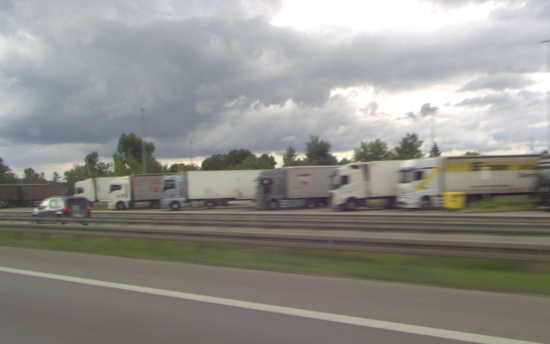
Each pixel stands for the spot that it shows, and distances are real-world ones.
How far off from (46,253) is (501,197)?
32.0 m

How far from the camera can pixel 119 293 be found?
7649mm

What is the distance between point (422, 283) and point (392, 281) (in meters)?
0.56

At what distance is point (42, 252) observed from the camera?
14010 millimetres

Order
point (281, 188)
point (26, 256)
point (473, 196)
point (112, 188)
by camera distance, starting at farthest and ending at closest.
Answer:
point (112, 188), point (281, 188), point (473, 196), point (26, 256)

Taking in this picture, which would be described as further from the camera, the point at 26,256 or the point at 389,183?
the point at 389,183

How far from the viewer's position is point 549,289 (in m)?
6.79

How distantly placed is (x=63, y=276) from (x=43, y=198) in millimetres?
81025

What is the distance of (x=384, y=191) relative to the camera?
37385mm

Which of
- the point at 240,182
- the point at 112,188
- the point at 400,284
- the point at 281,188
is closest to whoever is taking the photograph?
the point at 400,284

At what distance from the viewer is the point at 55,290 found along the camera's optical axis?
8003 millimetres

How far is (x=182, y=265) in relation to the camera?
10.9 meters

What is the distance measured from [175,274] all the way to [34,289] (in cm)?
250

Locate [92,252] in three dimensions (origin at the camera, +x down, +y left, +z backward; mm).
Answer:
(2280, 5262, -13709)

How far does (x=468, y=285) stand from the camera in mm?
7461

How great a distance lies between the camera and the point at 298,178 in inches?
1719

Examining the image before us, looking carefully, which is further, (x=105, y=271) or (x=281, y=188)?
(x=281, y=188)

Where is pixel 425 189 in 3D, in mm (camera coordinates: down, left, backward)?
(1236, -11419, -33720)

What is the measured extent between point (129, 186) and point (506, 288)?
5308 centimetres

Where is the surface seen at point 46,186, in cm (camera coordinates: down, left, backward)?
(256, 3906, -8252)

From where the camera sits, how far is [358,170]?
123 feet

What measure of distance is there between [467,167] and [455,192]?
3016 millimetres

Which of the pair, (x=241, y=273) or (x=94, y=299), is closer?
(x=94, y=299)
